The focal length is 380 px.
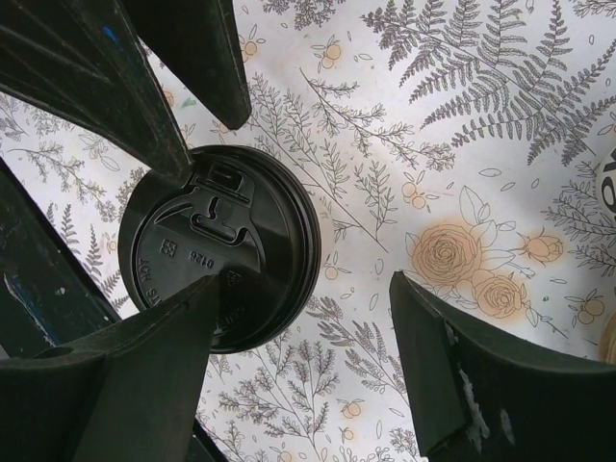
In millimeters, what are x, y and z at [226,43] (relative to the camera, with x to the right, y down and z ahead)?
(-29, -68, 134)

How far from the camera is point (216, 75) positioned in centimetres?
14.3

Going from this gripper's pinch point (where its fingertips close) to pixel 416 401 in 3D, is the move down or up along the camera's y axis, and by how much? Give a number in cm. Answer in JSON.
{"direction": "down", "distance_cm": 3.3}

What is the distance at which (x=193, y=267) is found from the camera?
15.5cm

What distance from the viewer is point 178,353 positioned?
0.338 feet

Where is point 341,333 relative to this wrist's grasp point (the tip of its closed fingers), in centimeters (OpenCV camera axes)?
(2.5, 5.0, 11.8)

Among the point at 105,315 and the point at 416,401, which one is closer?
the point at 416,401

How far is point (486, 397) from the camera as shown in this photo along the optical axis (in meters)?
0.071

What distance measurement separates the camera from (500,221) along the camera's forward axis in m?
0.233

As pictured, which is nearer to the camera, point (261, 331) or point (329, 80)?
point (261, 331)

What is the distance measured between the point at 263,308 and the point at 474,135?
0.569 ft

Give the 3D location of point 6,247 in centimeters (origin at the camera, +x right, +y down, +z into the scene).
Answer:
(-28.5, 1.2, 35.3)

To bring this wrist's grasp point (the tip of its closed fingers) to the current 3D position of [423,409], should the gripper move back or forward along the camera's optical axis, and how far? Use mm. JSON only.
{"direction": "back", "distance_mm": 40}

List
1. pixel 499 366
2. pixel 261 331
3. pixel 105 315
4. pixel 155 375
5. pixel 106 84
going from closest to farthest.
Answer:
pixel 499 366, pixel 155 375, pixel 106 84, pixel 261 331, pixel 105 315

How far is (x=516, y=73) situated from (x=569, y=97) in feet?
0.107

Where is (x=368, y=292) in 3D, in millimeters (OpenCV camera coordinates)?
(41, 39, 260)

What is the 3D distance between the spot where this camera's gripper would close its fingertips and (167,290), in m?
0.059

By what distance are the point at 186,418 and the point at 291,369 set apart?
177 mm

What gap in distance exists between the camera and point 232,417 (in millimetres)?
298

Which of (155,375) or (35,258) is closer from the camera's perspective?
(155,375)

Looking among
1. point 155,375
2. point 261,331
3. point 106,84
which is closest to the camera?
point 155,375

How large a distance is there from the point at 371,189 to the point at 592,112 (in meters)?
0.134

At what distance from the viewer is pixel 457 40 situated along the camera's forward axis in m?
0.231

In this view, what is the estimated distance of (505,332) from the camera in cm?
8.9

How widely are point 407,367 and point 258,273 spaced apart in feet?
0.209

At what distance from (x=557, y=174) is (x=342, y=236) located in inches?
5.35

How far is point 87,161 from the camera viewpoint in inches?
12.47
